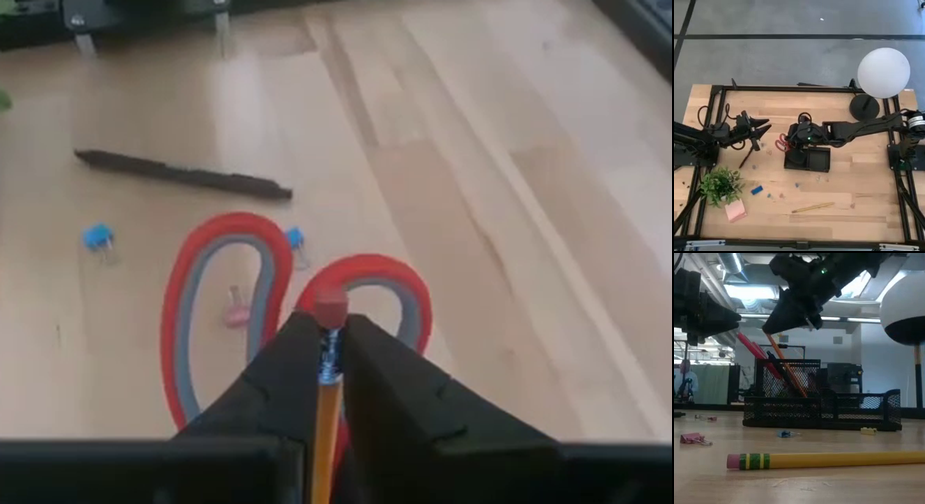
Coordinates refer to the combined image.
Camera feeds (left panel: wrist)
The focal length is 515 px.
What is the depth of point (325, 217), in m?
0.316
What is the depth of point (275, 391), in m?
0.071
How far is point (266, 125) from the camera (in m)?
0.356
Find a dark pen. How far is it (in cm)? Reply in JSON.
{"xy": [183, 173], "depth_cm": 32.7}
